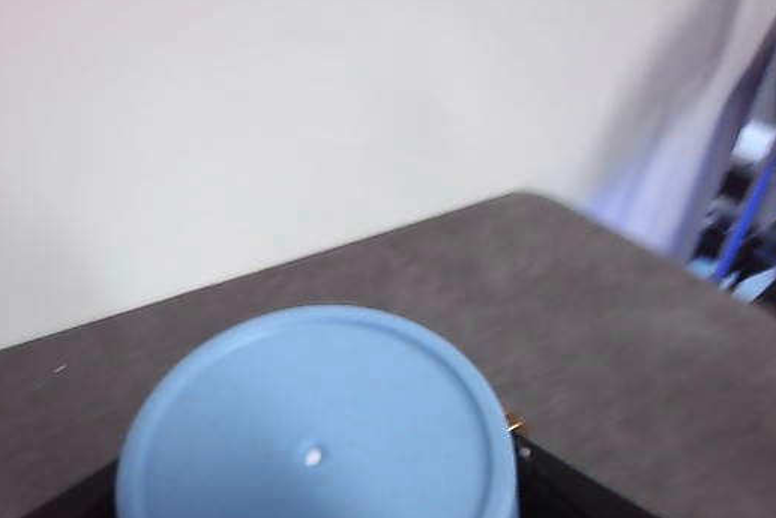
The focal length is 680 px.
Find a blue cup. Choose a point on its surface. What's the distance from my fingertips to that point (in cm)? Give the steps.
Where the fingertips would meet: at (332, 456), depth ≈ 13.3 cm
Blue cup: at (315, 497), depth ≈ 9.3 cm
Ahead = object depth - fingertip depth = 9.3 - 13.3 = -4.0 cm
Right of the fingertips ≈ -0.2 cm
Down from the fingertips ≈ -0.3 cm
Straight-line distance = √(ahead² + right² + down²) = √((-4.0)² + (-0.2)² + (-0.3)²) = 4.0 cm
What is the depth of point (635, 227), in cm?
132.9
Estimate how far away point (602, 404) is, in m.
0.69
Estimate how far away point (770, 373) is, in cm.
74.1
